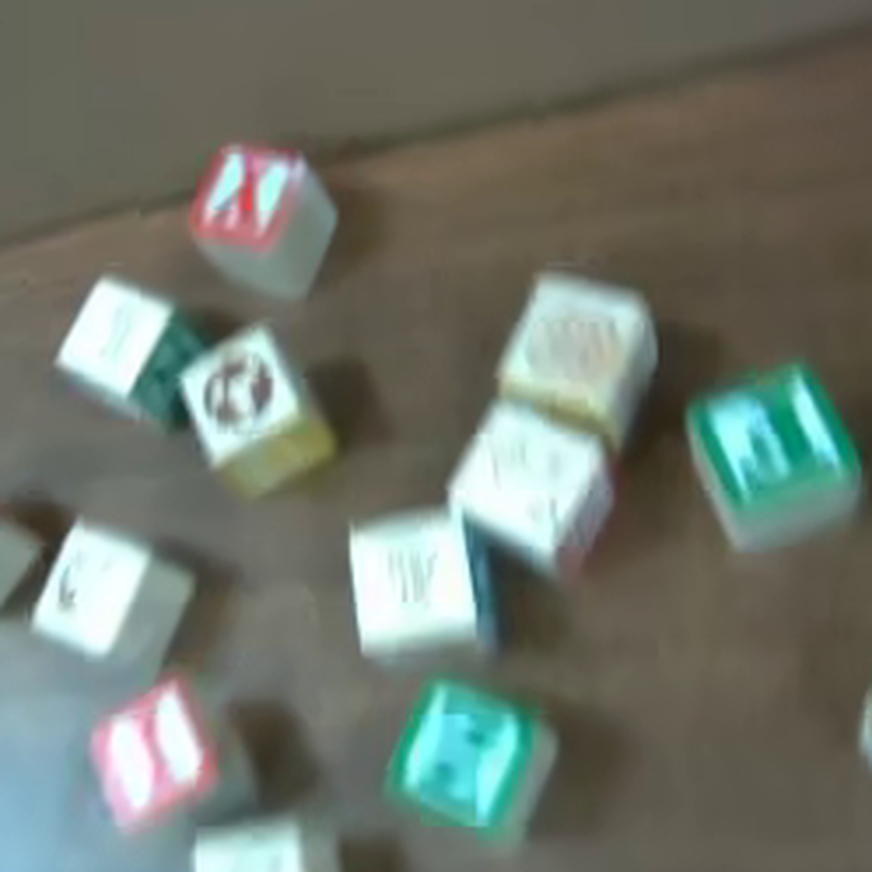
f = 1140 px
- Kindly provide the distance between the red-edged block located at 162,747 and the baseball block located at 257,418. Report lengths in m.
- Estimated: 0.093 m.
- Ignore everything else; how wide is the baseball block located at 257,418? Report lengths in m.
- That'd be about 0.033 m.
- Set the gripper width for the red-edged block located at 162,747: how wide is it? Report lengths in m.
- Around 0.036 m, I'd say.
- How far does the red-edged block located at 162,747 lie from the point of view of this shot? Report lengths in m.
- Looks like 0.297 m.
